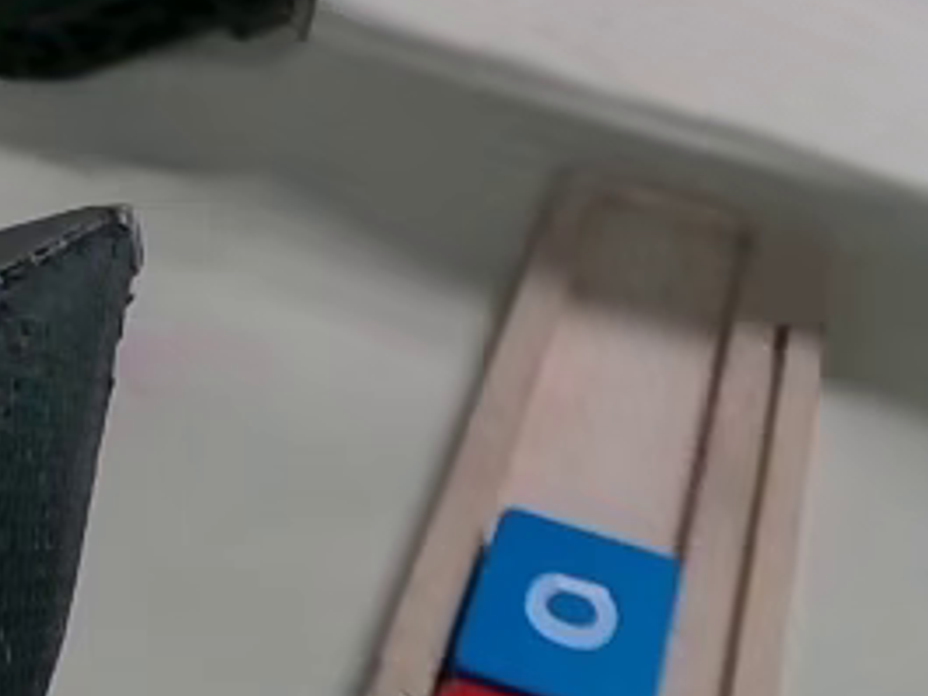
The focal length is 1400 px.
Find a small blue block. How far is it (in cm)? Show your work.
Position in the image: (565, 627)
Opposite edges: (473, 586), (665, 650)
Size in the image = √((665 − 473)² + (650 − 586)²) = 202 px
Physical size ≈ 3.1 cm
Distance = focal length × physical size ÷ size in the image = 1400 × 3.1 ÷ 202 = 21.5 cm
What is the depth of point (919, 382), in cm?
28.4
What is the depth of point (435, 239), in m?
0.29
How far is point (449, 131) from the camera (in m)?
0.32
